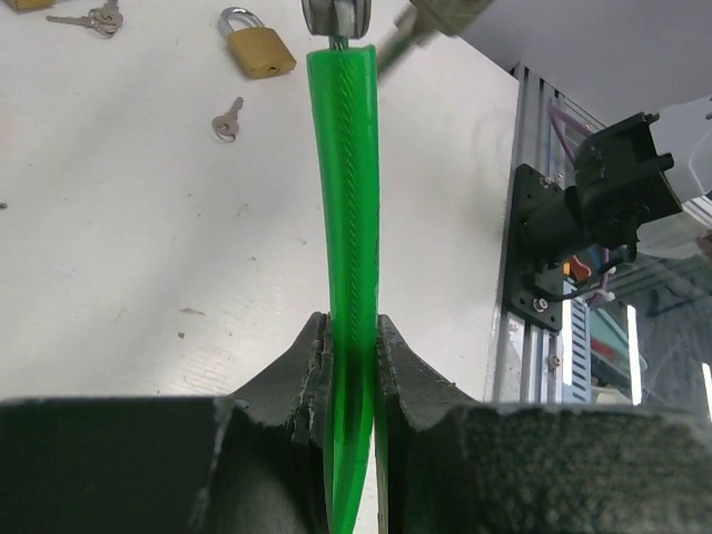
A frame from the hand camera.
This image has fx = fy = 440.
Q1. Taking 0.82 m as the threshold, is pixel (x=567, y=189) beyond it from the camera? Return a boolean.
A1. False

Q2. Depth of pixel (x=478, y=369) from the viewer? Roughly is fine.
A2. 0.36 m.

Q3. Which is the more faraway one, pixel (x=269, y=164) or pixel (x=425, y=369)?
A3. Pixel (x=269, y=164).

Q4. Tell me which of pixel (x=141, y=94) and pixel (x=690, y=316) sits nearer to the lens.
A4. Pixel (x=141, y=94).

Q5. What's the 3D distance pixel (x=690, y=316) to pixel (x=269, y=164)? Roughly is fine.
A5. 0.57 m.

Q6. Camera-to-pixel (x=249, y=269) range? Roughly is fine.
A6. 0.30 m.

